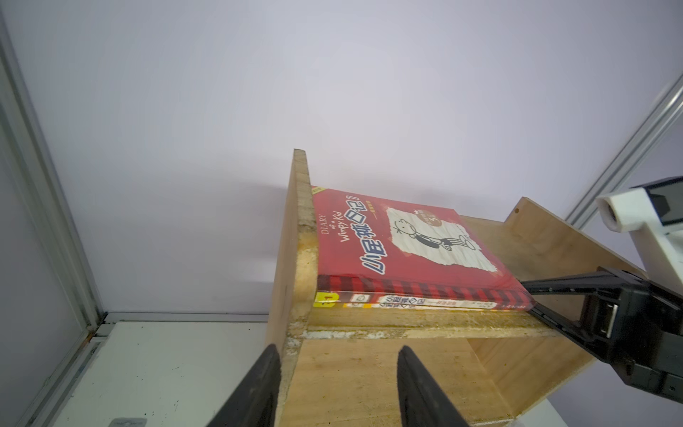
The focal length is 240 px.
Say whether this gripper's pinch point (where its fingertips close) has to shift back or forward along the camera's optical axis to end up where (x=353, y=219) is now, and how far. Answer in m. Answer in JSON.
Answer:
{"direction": "forward", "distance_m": 0.150}

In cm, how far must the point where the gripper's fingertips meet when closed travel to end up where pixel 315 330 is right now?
8.0

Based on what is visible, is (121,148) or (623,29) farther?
(623,29)

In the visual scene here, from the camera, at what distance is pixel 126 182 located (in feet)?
1.44

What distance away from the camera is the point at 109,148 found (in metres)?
0.41

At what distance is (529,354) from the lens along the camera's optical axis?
1.240 feet

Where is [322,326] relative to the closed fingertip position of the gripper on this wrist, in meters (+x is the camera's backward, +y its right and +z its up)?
(-0.077, -0.011, -0.022)

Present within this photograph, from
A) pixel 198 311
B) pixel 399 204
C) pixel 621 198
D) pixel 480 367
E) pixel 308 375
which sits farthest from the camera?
pixel 198 311

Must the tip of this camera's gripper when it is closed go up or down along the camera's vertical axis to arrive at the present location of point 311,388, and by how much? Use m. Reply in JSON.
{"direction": "down", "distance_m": 0.177}

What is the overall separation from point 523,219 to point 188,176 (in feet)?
1.98

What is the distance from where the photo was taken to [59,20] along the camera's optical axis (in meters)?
0.32

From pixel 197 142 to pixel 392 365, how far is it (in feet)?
1.63

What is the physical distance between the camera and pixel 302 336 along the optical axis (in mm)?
169

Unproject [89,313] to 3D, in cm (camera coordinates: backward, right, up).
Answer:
(-51.6, -53.9, -19.1)

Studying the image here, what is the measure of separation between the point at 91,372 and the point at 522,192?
3.375ft

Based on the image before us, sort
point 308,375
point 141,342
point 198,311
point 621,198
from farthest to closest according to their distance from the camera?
point 198,311, point 141,342, point 308,375, point 621,198

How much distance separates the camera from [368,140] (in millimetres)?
480

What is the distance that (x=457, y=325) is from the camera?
0.665 ft

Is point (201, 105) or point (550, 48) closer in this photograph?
point (201, 105)

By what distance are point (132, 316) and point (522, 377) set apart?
2.666 ft

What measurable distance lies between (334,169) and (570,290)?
388 millimetres

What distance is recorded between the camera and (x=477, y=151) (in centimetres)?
53.1

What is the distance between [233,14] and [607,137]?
0.83 meters

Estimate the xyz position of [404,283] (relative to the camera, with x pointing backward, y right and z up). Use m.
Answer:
(-0.194, 0.053, -0.049)

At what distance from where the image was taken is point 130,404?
0.44m

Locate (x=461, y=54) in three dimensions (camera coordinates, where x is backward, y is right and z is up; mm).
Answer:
(-430, 220, 277)
